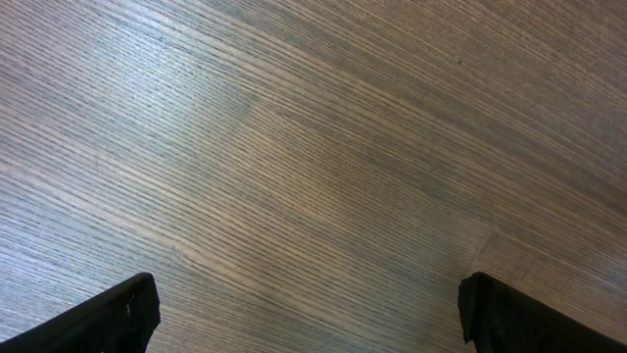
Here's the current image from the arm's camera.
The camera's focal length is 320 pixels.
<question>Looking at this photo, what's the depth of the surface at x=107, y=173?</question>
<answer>165 mm.</answer>
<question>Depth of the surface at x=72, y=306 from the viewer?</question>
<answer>171 mm.</answer>
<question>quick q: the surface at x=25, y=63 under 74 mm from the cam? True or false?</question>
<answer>False.</answer>
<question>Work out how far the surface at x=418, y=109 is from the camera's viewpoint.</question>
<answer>181 mm.</answer>
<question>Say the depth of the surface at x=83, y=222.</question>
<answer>166 mm.</answer>
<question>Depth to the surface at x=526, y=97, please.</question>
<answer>188 mm.</answer>
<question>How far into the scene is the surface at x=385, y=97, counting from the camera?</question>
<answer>178 mm.</answer>
